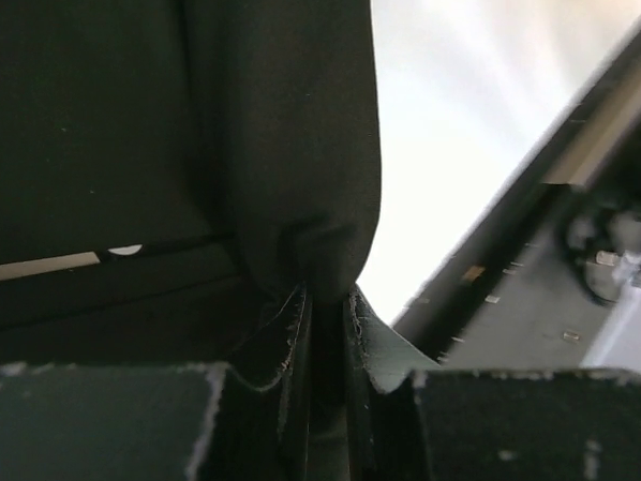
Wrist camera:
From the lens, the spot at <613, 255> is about 288 millimetres away.
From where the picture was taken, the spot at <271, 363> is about 80 millimetres away.
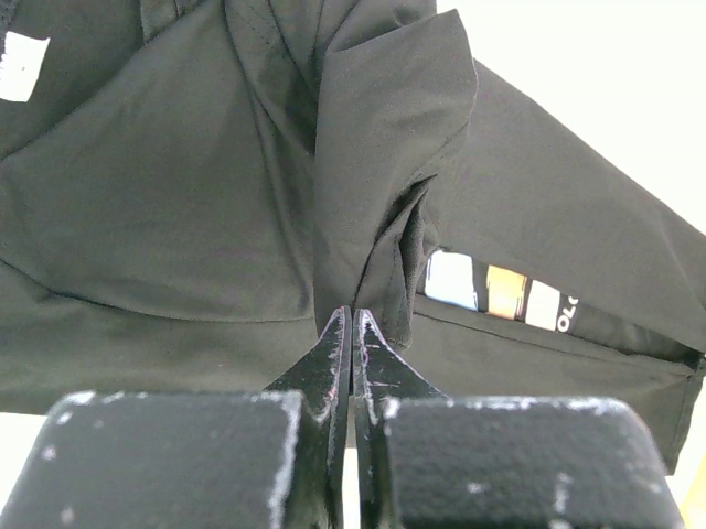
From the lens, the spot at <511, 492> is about 30 millimetres away.
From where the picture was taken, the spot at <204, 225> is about 208 millimetres away.
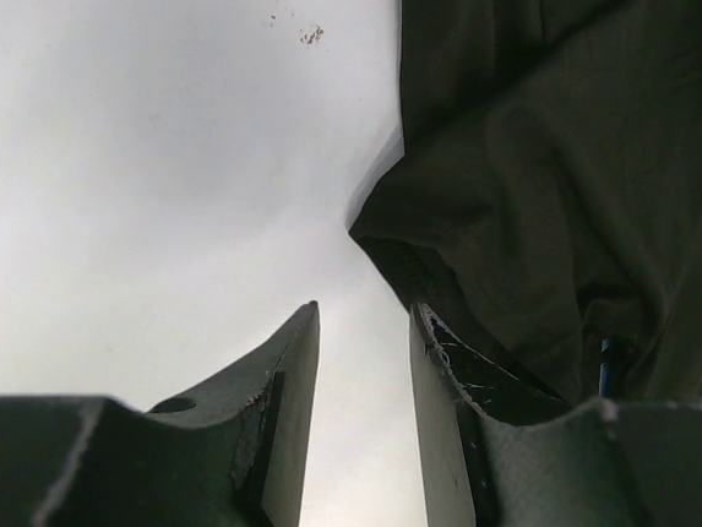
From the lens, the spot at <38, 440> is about 33 millimetres away.
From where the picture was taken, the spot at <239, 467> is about 64 millimetres away.
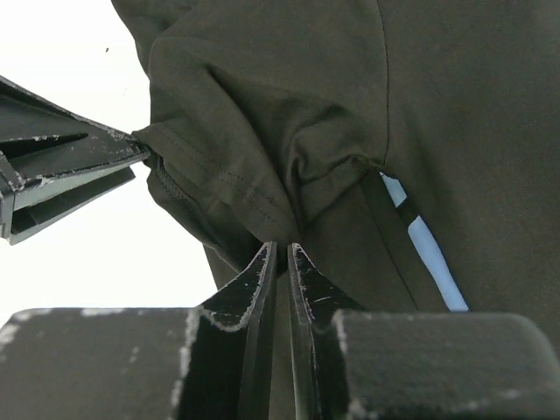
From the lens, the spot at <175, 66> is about 186 millimetres away.
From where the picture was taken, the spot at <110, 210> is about 266 millimetres away.
